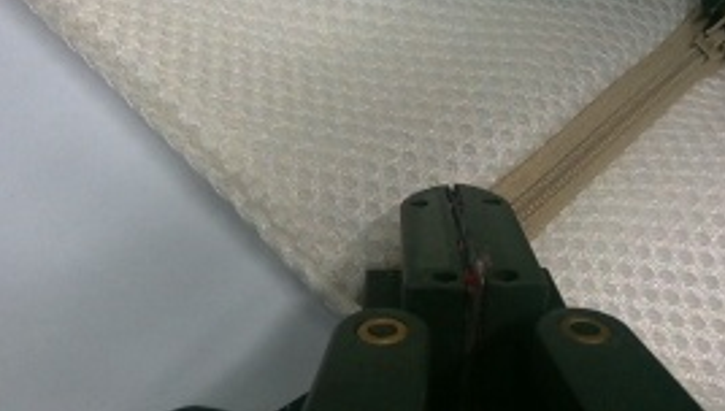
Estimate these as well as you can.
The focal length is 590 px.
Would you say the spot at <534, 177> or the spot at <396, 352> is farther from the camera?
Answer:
the spot at <534, 177>
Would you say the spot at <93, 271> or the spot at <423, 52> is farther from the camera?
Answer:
the spot at <423, 52>
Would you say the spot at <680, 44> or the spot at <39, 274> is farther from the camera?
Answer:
the spot at <680, 44>
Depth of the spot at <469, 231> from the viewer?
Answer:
approx. 8.6 cm
